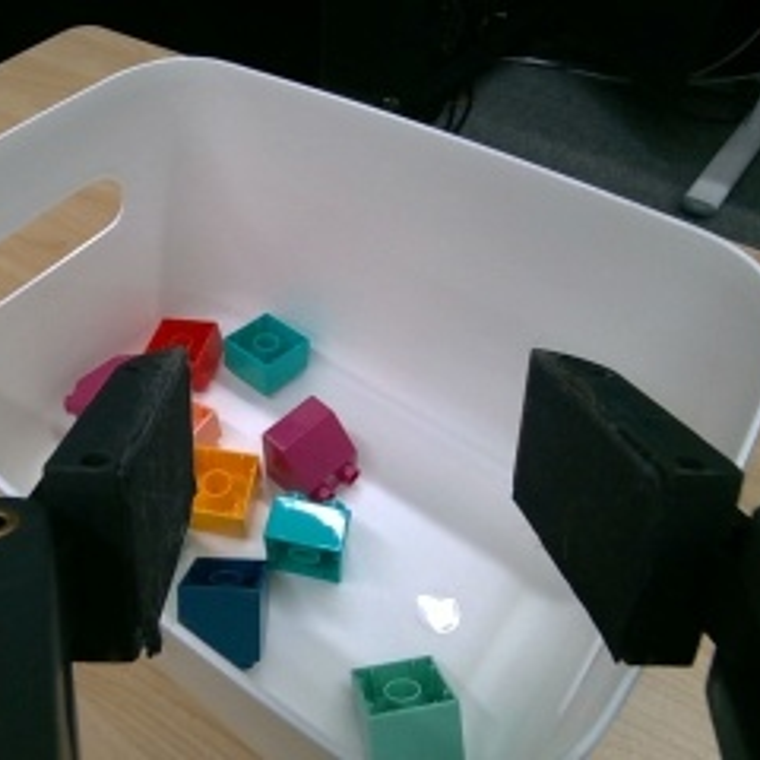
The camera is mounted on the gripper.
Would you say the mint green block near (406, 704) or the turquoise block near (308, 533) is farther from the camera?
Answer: the turquoise block
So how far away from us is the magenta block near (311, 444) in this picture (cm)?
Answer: about 29.9cm
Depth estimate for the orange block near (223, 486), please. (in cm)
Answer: about 30.2cm
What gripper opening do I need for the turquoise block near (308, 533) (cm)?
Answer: about 3.0cm
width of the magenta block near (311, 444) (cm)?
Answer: about 4.0cm
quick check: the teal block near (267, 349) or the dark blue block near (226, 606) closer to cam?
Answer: the dark blue block
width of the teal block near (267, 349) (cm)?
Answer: about 3.7cm
